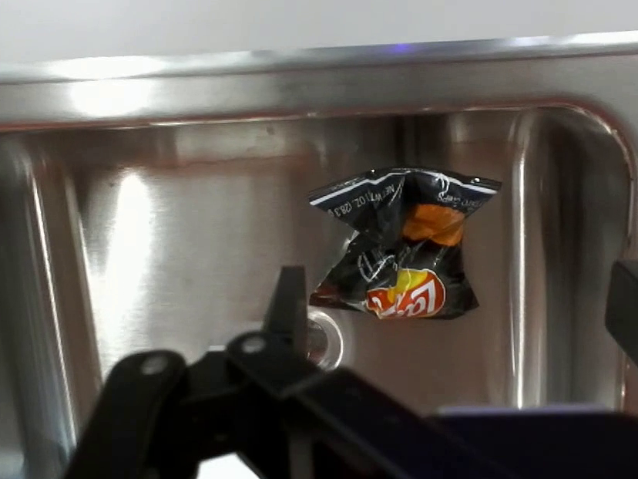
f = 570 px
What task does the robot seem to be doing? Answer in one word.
Grasping

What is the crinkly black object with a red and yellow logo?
It is a small bag of Lay's chips.

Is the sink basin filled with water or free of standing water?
free of standing water

What's the distance from my viewpoint to the sink at x=253, y=89?
The estimated depth of the sink at x=253, y=89 from the camera is 11.7 inches.

